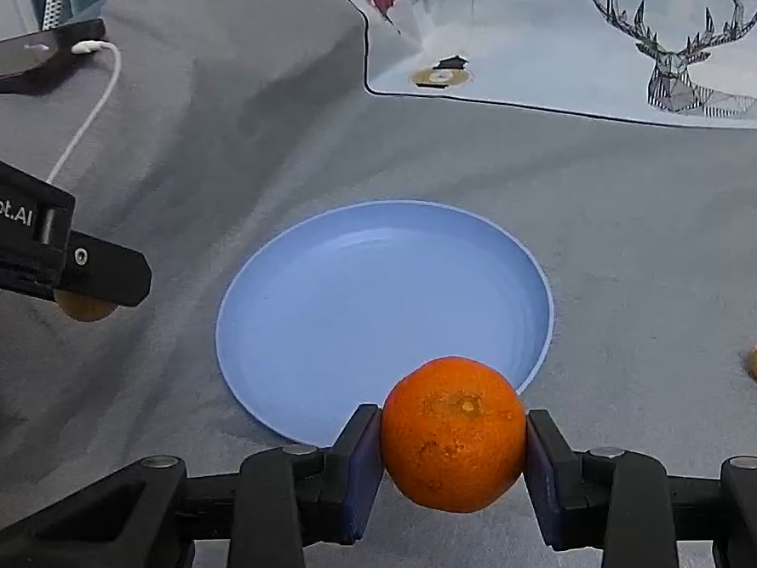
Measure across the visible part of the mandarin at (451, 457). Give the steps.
True size ≈ 3.2 cm
Edge pixels: (449, 513), (457, 357)
Size in pixels = √((457 - 449)² + (513 - 357)²) = 156 px
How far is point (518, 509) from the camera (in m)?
0.292
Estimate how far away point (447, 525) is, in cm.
28.6
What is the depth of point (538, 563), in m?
0.271
